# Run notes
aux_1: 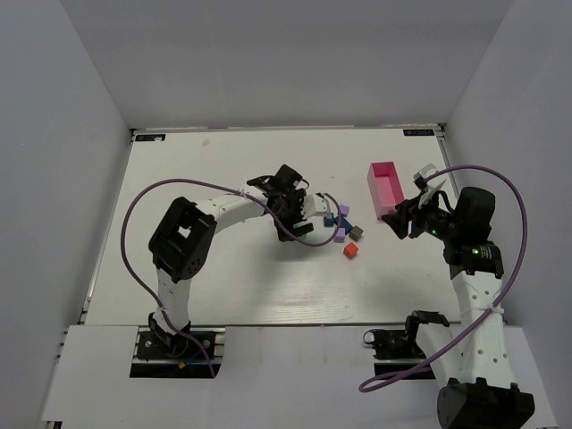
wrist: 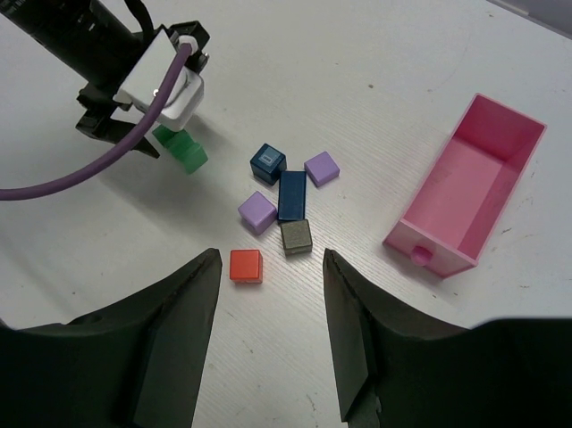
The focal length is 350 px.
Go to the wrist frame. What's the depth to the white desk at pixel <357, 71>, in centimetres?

Depth: 45.4 cm.

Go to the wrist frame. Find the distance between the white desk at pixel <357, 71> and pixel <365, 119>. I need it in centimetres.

Around 7.4 cm, point to point.

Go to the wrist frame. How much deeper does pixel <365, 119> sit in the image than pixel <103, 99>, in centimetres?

Pixel <365, 119> is farther by 13.7 cm.

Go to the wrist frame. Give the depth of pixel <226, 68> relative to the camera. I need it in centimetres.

Estimated at 46.6 cm.

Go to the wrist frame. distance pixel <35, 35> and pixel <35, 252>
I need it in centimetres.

It's about 24.2 cm.

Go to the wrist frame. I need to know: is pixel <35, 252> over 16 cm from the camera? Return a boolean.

True

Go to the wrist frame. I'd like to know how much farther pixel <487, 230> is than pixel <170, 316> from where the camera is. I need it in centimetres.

Around 22.7 cm deeper.

